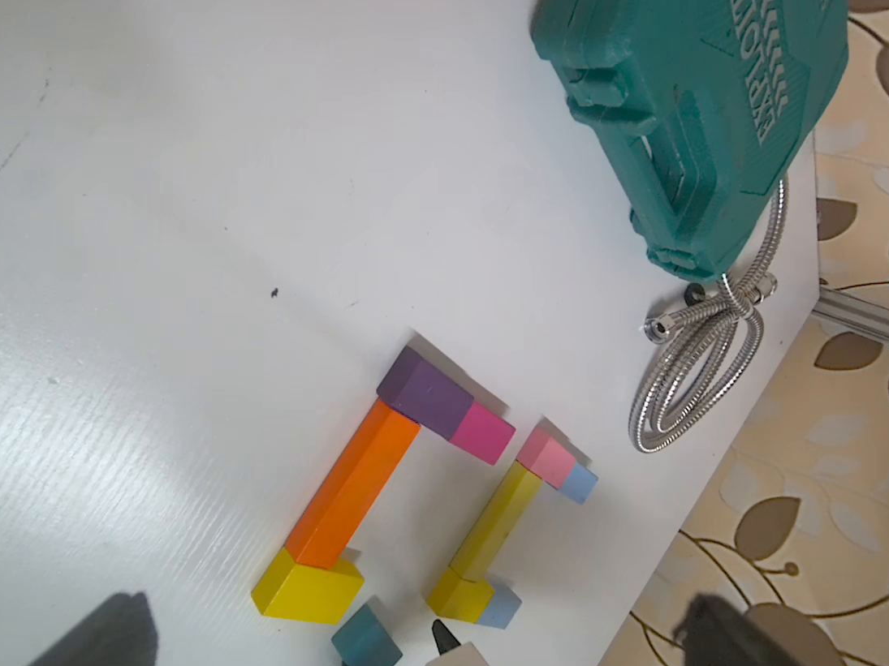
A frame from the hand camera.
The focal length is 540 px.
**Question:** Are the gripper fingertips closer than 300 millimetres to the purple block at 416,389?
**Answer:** yes

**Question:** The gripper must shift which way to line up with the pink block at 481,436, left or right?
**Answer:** right

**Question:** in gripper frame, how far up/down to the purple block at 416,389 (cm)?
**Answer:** down 7.4 centimetres

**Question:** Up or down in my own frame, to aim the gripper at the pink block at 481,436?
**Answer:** down

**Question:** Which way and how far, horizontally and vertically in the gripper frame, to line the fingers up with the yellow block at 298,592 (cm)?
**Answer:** left 6.3 centimetres, down 16.4 centimetres

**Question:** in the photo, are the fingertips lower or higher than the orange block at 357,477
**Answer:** lower

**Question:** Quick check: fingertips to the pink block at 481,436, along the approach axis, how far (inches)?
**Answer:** 8.2 inches

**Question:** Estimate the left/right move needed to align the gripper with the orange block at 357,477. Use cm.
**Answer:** left 3.2 centimetres

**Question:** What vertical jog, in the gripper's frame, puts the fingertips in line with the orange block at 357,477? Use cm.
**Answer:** down 11.2 centimetres

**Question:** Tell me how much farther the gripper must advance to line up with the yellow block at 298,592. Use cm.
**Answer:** 13.2 centimetres

